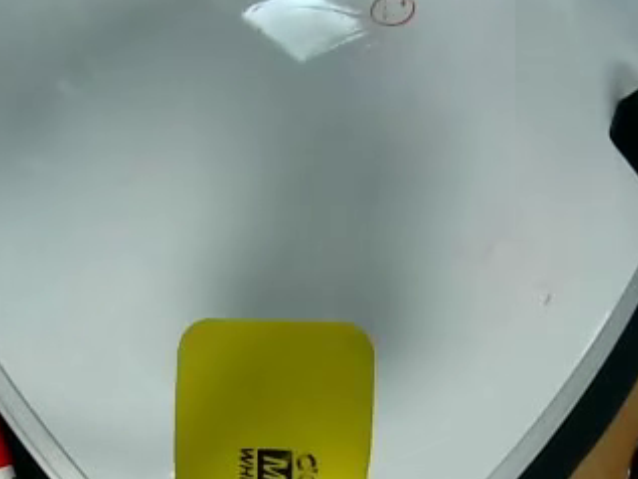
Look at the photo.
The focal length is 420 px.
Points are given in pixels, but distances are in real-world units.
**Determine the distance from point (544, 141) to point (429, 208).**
118 mm

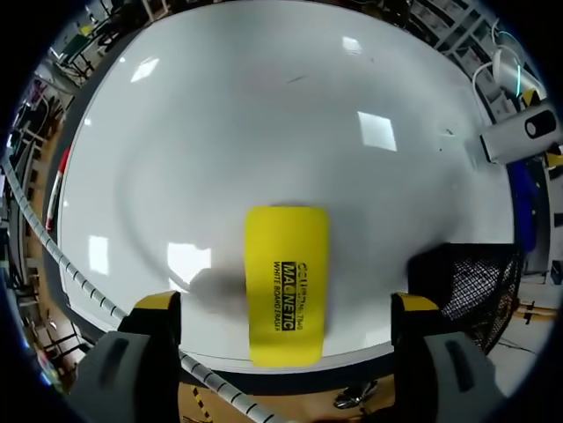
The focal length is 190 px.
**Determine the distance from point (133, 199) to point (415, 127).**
298 mm

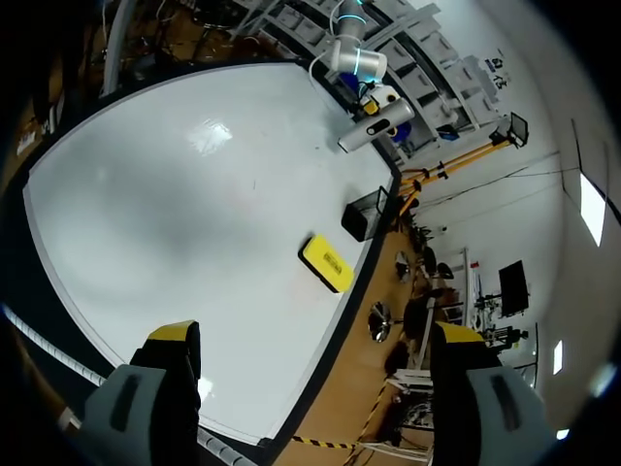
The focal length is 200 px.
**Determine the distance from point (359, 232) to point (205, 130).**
380 mm

